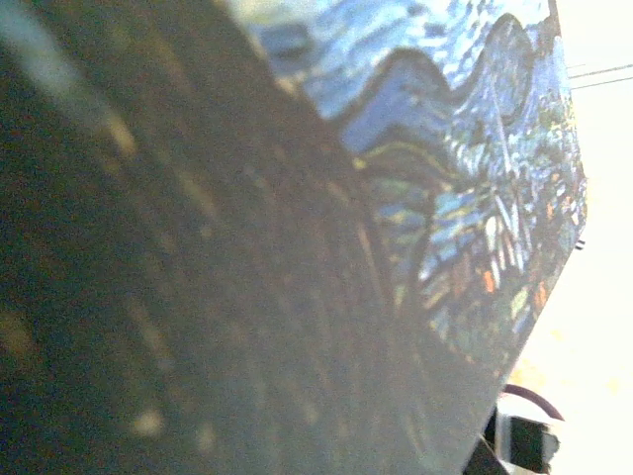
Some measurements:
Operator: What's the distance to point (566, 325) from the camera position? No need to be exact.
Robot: Depth: 59 centimeters.
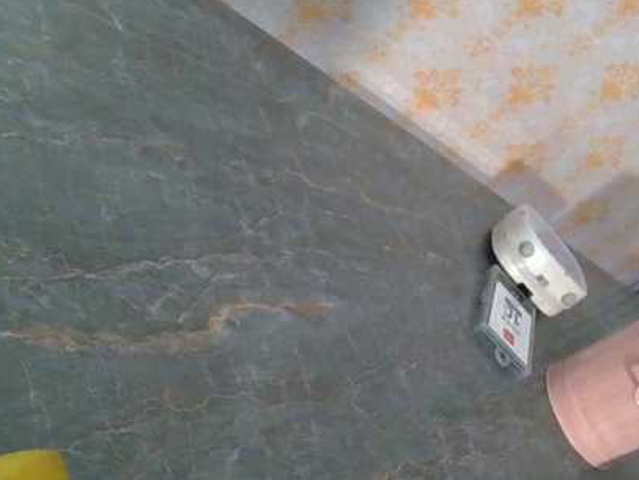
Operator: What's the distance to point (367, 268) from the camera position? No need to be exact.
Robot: Depth: 40 centimeters.
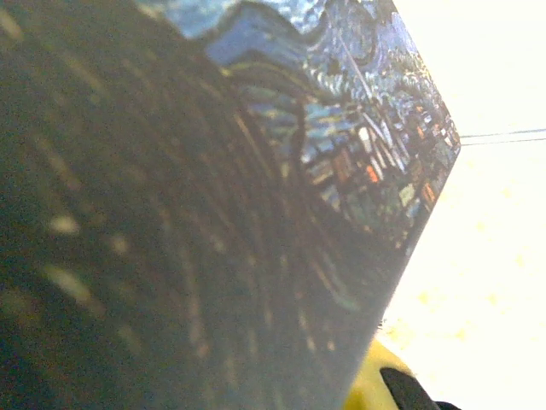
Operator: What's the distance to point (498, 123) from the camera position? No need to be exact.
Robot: Depth: 69 centimeters.
